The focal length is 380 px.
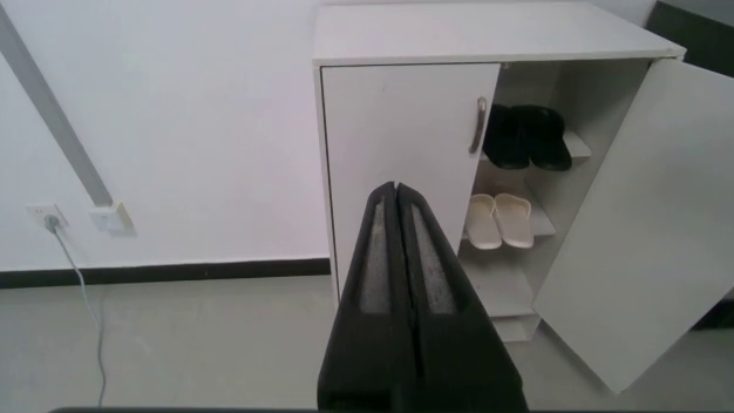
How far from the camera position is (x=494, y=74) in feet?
1.702

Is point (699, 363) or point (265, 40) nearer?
point (265, 40)

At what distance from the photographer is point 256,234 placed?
3.443 ft

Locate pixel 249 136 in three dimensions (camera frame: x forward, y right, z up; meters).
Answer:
(0.857, -0.262, 0.155)

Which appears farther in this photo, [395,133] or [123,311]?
[123,311]

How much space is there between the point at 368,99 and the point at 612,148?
0.428 m

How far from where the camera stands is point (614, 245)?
686mm

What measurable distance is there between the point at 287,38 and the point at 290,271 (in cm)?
66.0

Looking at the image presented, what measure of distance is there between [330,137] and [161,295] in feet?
2.801

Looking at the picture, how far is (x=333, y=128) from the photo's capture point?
0.543m

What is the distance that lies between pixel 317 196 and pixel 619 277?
0.668 m

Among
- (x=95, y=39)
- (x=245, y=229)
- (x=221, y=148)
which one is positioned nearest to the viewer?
(x=95, y=39)

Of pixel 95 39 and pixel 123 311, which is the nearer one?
pixel 95 39

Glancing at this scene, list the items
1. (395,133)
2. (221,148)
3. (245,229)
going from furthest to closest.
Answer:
1. (245,229)
2. (221,148)
3. (395,133)

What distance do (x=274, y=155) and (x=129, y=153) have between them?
0.324 meters

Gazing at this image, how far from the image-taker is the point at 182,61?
744mm

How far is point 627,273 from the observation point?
2.217 ft

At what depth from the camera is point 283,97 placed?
804 mm

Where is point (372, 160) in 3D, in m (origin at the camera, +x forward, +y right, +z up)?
(0.586, 0.008, 0.070)

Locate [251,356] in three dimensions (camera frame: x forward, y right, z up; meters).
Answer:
(0.983, -0.298, -0.386)

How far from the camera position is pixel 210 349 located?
99.5cm

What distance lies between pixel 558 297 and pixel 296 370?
0.647m

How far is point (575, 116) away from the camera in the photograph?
2.502 feet
